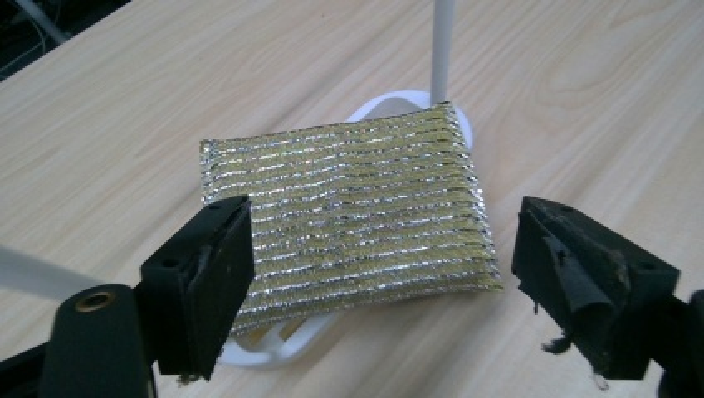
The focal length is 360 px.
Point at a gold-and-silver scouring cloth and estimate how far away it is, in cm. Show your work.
Position in the image: (372, 236)
Endpoints: (331, 125), (362, 304)
Size in the image = sqrt((362 - 331)^2 + (304 - 125)^2) = 182 px
True size: about 8.2 cm
Distance = focal length * true size / size in the image = 360 * 8.2 / 182 = 16.2 cm
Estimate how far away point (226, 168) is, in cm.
16.5
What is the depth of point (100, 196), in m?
0.224
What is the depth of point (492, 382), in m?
0.151
